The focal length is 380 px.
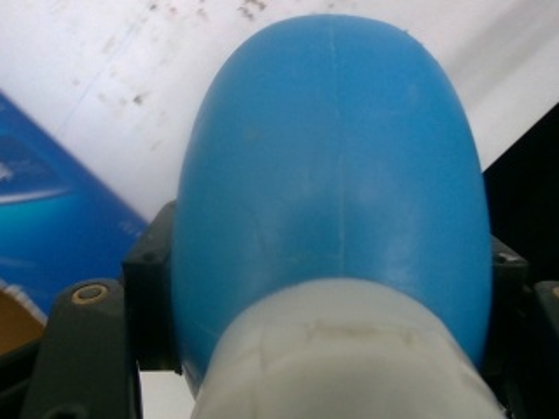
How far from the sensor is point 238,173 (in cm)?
7.1

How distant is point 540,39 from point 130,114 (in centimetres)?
33.8

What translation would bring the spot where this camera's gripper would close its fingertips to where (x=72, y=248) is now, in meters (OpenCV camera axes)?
(-0.146, 0.019, 0.137)

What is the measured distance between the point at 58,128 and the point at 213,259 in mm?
335

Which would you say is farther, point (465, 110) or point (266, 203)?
point (465, 110)

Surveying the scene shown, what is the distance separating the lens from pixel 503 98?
12.12 inches

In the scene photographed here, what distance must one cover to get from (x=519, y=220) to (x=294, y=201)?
0.453m

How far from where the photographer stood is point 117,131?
33.2 cm

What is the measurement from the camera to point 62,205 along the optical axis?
0.907 ft

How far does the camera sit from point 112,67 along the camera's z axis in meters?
0.320

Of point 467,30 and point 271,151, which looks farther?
point 467,30

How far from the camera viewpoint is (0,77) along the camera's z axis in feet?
1.079

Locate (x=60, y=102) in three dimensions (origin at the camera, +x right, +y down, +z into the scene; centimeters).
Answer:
(-19.5, -9.5, 33.0)

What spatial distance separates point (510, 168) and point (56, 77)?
1.486 ft

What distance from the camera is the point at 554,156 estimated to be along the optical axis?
0.390m

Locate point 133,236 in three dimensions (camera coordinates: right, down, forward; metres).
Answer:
(-0.122, 0.023, 0.312)

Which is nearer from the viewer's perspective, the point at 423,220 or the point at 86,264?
the point at 423,220

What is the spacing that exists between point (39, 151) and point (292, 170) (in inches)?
12.30

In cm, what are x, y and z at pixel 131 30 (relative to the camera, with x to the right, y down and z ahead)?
(-12.4, -15.0, 31.3)

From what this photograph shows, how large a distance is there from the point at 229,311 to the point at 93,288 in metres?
0.028

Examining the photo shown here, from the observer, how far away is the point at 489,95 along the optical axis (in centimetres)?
30.8

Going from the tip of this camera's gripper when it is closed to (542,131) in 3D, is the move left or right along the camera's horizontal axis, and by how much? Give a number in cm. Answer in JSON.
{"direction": "right", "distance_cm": 25.1}

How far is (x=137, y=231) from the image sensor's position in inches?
12.69

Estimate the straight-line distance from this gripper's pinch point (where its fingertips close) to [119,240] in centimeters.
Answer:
22.7

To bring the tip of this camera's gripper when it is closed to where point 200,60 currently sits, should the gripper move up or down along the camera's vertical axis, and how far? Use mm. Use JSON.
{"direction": "up", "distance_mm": 132}

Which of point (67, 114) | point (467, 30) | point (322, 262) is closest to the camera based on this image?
point (322, 262)

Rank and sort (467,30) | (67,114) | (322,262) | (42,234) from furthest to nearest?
(67,114), (467,30), (42,234), (322,262)
